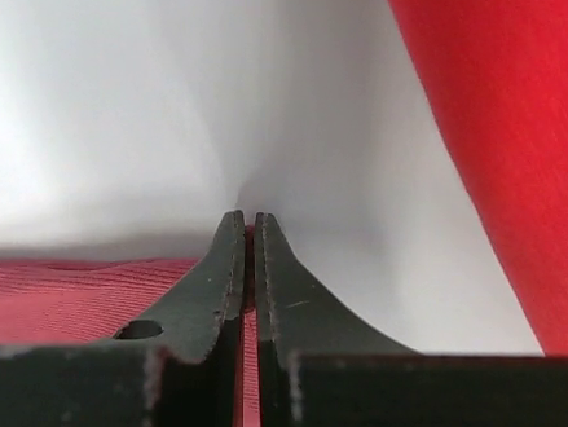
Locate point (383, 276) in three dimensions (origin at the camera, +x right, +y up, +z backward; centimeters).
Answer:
(2.9, -1.9, -15.1)

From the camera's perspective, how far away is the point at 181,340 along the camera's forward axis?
0.222 feet

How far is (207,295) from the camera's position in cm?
9.0

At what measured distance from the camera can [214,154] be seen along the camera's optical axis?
14.6 cm

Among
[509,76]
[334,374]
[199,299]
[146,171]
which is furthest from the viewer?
[146,171]

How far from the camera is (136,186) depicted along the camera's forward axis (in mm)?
157

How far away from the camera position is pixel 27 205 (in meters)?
0.17

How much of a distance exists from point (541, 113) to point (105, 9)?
11.2 centimetres

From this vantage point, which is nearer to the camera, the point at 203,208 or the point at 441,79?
the point at 441,79

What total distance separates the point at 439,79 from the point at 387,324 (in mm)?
76

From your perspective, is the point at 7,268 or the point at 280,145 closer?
the point at 280,145

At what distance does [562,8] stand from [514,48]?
0.01m

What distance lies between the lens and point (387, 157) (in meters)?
0.14

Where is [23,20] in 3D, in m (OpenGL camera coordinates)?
(-0.075, 0.056, -0.142)

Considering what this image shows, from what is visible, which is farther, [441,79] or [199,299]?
[441,79]

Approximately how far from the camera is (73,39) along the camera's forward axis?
141mm

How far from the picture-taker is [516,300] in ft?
0.47

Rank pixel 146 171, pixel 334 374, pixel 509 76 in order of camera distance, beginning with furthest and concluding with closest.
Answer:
pixel 146 171 → pixel 509 76 → pixel 334 374

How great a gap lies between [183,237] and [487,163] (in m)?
0.09

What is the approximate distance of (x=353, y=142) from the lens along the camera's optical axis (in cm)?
13.5

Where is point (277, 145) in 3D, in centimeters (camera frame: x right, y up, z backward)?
(-0.2, 1.9, -14.1)
